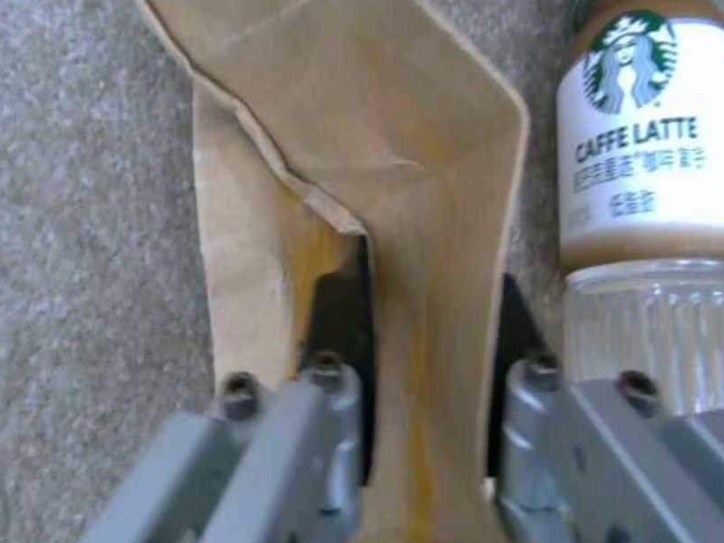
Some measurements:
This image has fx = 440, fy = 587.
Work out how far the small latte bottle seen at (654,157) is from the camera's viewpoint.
It's 4.9in away.

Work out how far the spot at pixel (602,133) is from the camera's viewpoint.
It's 5.3in away.

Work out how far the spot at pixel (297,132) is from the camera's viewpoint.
It's 5.1in away.

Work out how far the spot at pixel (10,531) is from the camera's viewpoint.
It's 5.1in away.

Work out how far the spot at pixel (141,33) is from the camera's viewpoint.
It's 5.8in away.

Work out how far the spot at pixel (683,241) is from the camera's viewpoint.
It's 4.7in away.

